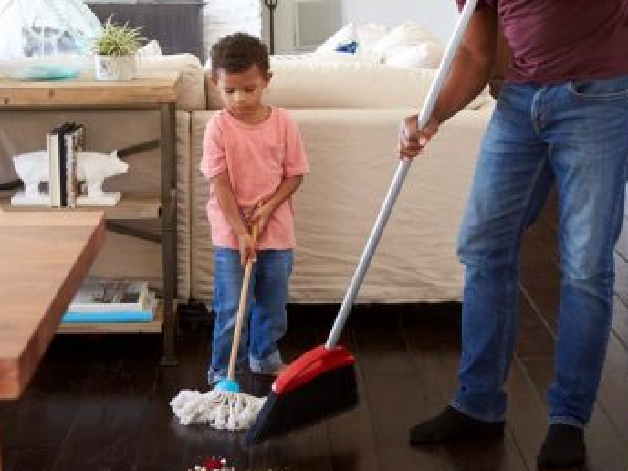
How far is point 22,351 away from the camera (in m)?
1.68

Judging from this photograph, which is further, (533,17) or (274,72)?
(274,72)

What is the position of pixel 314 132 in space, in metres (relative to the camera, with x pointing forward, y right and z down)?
(4.35, 0.00, -0.30)

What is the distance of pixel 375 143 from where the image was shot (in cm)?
437

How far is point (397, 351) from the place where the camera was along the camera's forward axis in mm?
4211

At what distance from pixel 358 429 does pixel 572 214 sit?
801mm

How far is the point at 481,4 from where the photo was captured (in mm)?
3264

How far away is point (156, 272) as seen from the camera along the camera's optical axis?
442 centimetres

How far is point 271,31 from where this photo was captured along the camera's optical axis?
28.8 feet

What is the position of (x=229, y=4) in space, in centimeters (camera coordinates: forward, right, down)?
(823, -47, -128)

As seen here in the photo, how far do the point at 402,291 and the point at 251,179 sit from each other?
2.73ft

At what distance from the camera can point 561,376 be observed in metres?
3.31

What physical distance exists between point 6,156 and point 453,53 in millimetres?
1679

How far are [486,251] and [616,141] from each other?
0.40 meters

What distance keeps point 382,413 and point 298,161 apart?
2.25ft

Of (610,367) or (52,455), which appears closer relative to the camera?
(52,455)

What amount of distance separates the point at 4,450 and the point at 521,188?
1.32 metres

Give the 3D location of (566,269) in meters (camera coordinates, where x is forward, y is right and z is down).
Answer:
(3.21, 0.54, 0.07)

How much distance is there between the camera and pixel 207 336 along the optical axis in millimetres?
4363

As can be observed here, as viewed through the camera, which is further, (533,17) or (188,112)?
(188,112)

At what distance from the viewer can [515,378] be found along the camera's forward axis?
13.0 feet
